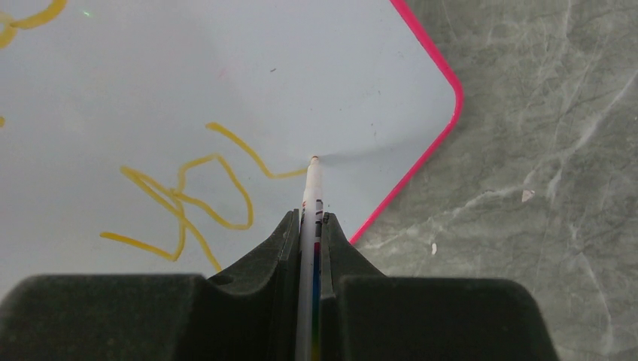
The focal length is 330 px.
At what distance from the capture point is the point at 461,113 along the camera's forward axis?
0.802ft

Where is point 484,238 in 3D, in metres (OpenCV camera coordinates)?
(0.115, 0.043, 0.234)

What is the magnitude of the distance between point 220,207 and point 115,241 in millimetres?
68

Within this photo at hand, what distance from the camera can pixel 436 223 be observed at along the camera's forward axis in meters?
0.244

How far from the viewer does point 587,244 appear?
216 mm

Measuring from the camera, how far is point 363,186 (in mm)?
228

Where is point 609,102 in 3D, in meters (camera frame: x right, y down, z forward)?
(0.192, -0.051, 0.217)

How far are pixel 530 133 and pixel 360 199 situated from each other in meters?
0.130

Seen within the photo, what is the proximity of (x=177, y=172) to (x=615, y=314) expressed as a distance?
292 millimetres

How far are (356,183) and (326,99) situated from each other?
2.45 inches

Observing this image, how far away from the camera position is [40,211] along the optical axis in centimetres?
19.6

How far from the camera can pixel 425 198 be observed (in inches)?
9.74

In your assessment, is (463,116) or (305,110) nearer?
(305,110)

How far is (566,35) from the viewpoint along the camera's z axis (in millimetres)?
227

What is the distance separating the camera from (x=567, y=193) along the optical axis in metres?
0.221

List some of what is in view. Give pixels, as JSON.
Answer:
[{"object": "thin white marker", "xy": [311, 188]}]

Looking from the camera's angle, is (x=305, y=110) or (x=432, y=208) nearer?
(x=305, y=110)
